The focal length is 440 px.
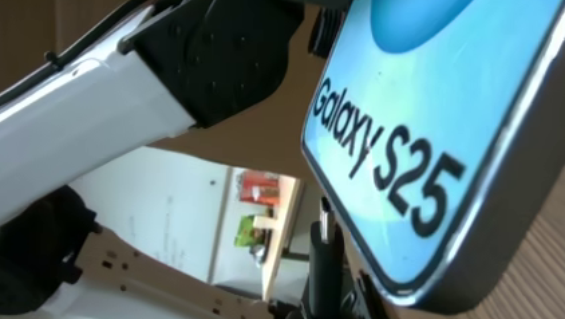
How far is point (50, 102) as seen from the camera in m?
0.233

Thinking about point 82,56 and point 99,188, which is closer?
point 82,56

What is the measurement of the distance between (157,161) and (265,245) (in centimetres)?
71.9

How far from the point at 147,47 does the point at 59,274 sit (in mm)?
213

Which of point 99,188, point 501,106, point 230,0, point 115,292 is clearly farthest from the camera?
point 99,188

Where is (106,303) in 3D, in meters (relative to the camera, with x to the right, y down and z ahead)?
(-0.139, 0.115, 0.357)

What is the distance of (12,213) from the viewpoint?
292mm

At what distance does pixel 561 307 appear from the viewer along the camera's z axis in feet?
0.830

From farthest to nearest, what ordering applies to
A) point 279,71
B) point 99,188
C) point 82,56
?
point 99,188, point 82,56, point 279,71

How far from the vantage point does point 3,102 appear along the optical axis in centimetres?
25.6

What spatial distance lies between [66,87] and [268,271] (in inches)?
86.38

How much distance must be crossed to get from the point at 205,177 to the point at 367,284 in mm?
1890

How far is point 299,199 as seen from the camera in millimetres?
2158

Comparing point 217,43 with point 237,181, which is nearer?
point 217,43

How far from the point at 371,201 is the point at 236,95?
0.162 m

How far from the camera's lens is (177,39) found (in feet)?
0.650

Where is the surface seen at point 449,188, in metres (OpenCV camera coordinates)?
(0.018, 0.003, 0.044)

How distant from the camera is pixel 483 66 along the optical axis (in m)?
0.045

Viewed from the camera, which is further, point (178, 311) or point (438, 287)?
point (178, 311)

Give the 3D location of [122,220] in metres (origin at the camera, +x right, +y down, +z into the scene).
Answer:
(-0.860, 0.333, 2.440)

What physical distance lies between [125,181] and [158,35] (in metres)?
2.303

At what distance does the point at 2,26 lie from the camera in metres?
0.881

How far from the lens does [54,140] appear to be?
24.8cm
